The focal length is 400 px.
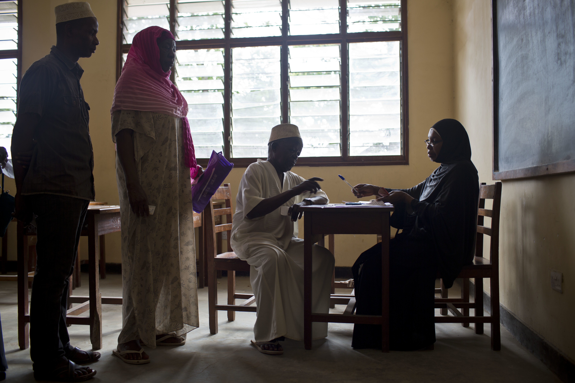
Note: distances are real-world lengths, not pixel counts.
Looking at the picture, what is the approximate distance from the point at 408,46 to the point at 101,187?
386 centimetres

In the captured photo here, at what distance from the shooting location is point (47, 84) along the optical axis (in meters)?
1.73

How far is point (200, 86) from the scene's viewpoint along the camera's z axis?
4.63 metres

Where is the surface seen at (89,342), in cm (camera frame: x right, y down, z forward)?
(-118, 90, 237)

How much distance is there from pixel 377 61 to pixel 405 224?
7.88 ft

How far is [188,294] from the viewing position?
90.0 inches

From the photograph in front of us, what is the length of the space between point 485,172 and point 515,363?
61.3 inches

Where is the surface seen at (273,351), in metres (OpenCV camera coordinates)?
(-0.08, 0.87, 2.15)

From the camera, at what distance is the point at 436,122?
10.3ft

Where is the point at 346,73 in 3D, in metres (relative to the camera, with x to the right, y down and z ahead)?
(0.65, -1.30, 4.38)

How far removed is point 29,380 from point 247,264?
1.19 metres

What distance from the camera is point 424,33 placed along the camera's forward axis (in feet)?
13.9

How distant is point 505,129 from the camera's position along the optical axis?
263 centimetres

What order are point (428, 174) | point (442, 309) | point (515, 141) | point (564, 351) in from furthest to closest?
point (428, 174), point (442, 309), point (515, 141), point (564, 351)

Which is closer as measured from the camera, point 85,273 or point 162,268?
point 162,268

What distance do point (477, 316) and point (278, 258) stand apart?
1.27m

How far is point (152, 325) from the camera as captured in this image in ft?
6.91

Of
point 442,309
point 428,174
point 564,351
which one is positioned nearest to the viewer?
point 564,351

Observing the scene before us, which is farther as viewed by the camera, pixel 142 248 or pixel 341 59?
pixel 341 59

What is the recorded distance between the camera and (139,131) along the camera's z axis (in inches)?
82.4

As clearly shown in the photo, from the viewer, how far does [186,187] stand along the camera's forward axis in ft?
7.64

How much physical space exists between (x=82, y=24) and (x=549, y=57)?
89.3 inches

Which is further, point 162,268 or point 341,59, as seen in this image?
point 341,59
